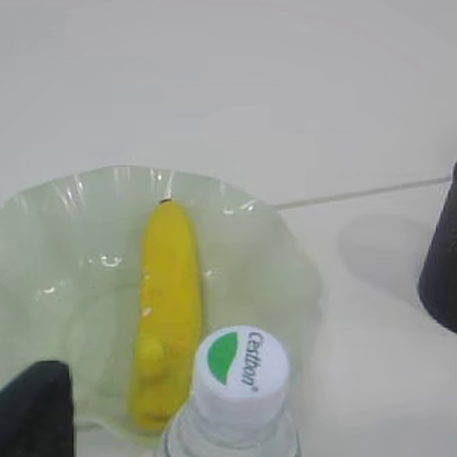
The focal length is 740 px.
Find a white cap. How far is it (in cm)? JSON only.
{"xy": [242, 367], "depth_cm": 24.0}
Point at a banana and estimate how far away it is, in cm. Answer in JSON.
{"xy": [172, 308], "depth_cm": 43.6}
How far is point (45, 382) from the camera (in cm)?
10.7
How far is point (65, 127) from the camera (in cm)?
63.3
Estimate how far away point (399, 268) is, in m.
0.542
